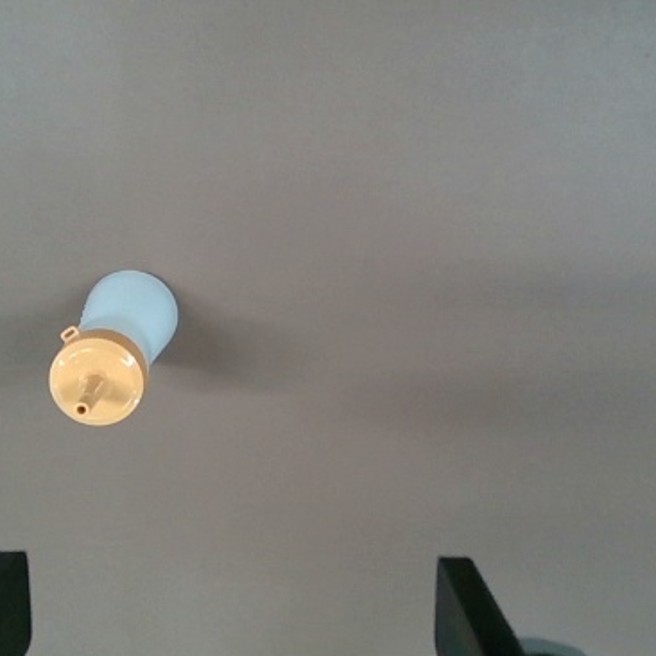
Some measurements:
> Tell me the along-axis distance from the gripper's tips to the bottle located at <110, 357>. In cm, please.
Only counting the approach direction, the bottle located at <110, 357> is forward of the fingertip plane by 22.7 centimeters.
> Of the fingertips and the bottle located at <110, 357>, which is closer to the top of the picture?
The bottle located at <110, 357> is nearer the top of the picture than the fingertips.
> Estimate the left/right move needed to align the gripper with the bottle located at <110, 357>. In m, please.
The left/right displacement of the bottle located at <110, 357> relative to the tool tip is 0.084 meters left.
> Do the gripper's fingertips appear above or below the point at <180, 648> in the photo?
In the photo, the gripper's fingertips are above the point at <180, 648>.
